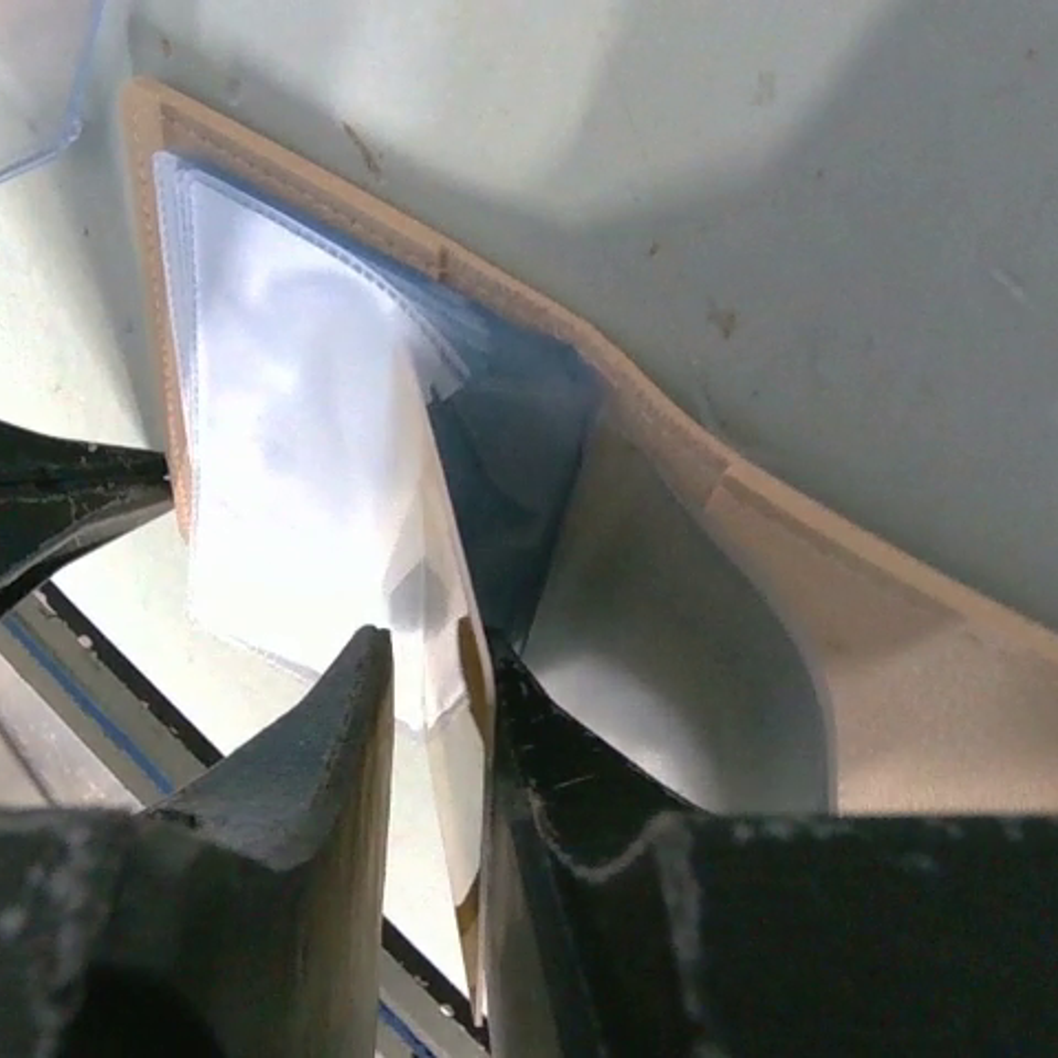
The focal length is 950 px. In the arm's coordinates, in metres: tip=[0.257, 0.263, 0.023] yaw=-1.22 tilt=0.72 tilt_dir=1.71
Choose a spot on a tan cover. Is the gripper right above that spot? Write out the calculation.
Tan cover: pixel (990, 721)
Spot straight below the gripper: (427, 642)
Gap right in the picture ≈ 0.070 m
Gap up in the picture ≈ 0.032 m (as if seen from straight overhead; perspective puts the point's pixel below the landing spot)
Picture right, in the arm's axes = (cos(yaw), sin(yaw)) = (cos(-1.22), sin(-1.22)) = (0.344, -0.939)
Picture up, in the arm's axes = (-sin(yaw), cos(yaw)) = (0.939, 0.344)
Move = gap right × picture right + gap up × picture up = 0.070 × (0.344, -0.939) + 0.032 × (0.939, 0.344) = (0.054, -0.055) m
Goal = tip + move = (0.257, 0.263) + (0.054, -0.055) = (0.311, 0.208) m
Distance to move = √(0.054² + (-0.055)²) = 0.077 m
Lined up (within 0.02 m)? 0.077 ≥ 0.02, so no
